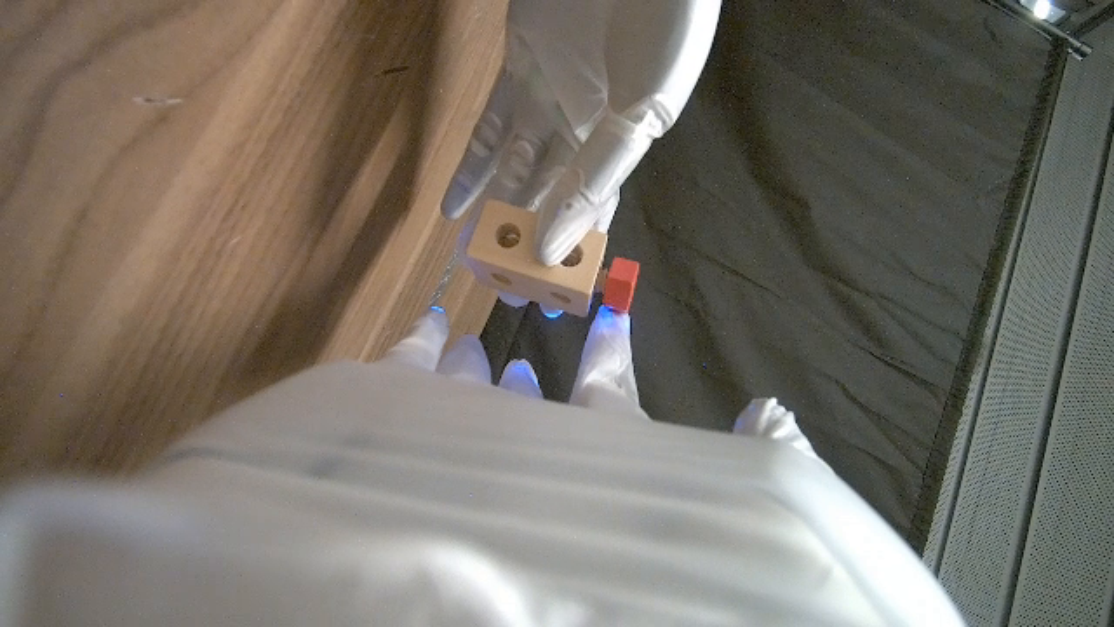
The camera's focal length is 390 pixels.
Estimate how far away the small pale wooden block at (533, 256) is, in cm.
18.8
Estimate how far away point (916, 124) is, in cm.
75.4
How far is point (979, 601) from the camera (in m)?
1.091
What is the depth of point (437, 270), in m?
0.369
